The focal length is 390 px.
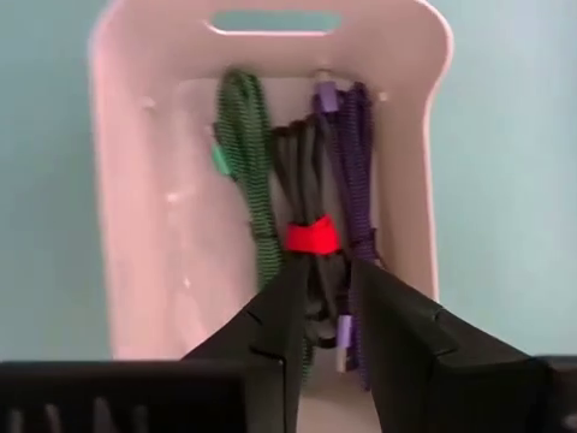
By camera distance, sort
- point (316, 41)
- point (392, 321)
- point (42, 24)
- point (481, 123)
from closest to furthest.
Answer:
point (392, 321)
point (316, 41)
point (42, 24)
point (481, 123)

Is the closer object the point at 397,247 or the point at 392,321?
the point at 392,321

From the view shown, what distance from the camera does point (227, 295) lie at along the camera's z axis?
222 mm

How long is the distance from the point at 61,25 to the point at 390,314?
21.5cm

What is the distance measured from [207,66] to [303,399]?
188 millimetres

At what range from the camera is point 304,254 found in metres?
0.21

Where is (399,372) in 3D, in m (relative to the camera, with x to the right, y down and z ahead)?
(0.021, 0.030, 0.074)

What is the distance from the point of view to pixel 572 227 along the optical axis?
0.25 m

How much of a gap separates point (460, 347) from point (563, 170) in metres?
0.24

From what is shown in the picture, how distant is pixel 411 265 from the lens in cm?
20.0

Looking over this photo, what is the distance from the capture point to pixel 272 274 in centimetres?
21.7

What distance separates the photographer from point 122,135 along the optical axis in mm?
167

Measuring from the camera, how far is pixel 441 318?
7.1 centimetres

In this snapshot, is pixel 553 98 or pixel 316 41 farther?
pixel 553 98

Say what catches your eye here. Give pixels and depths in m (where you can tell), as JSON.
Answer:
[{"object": "red-and-black cable", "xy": [305, 235]}, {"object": "dark green cable", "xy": [244, 158]}, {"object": "purple cable", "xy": [354, 158]}, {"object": "white tray", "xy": [405, 156], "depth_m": 0.191}]

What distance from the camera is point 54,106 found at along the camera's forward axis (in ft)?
0.66

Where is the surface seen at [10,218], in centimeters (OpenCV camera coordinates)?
(-14.1, 0.1, 20.0)

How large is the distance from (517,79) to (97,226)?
0.855 ft
